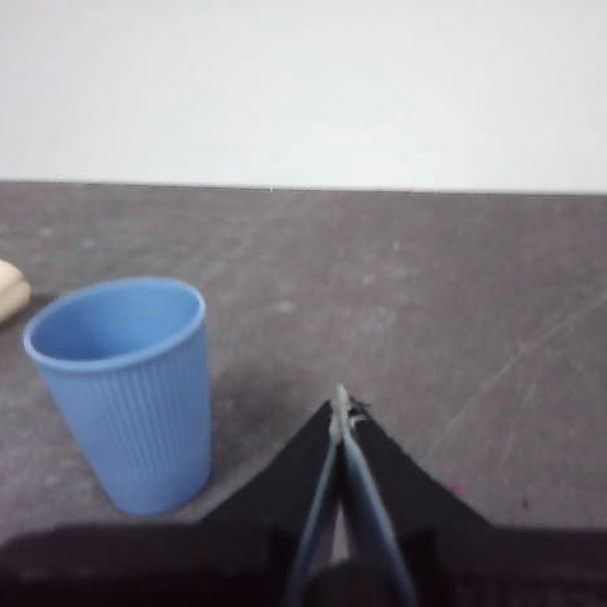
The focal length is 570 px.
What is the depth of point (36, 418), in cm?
37.8
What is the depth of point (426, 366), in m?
0.409
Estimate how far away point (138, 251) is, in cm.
61.3
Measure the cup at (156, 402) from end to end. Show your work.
True size ≈ 12.2 cm
Opposite edges: (93, 286), (202, 485)
Size in the image = √((202 − 93)² + (485 − 286)²) = 227 px
